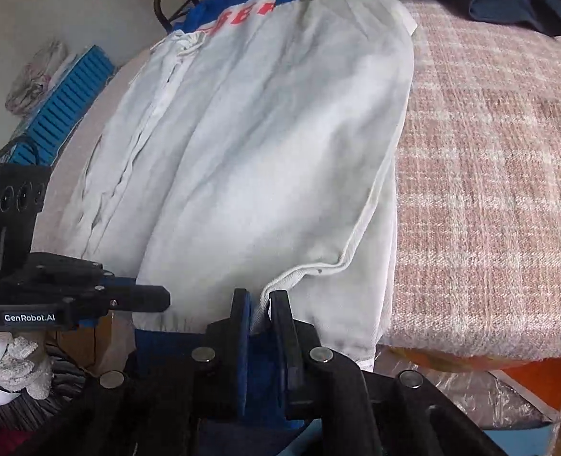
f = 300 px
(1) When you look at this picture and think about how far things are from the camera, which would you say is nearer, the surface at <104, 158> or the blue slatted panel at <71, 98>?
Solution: the surface at <104, 158>
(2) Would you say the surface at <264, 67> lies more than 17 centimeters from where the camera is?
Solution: yes
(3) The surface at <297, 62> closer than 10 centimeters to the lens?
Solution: no
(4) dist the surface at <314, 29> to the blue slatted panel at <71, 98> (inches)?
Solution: 81.7 inches
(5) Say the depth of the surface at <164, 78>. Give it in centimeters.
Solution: 37.8 centimeters
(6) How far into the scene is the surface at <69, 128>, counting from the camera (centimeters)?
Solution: 158.6 centimeters
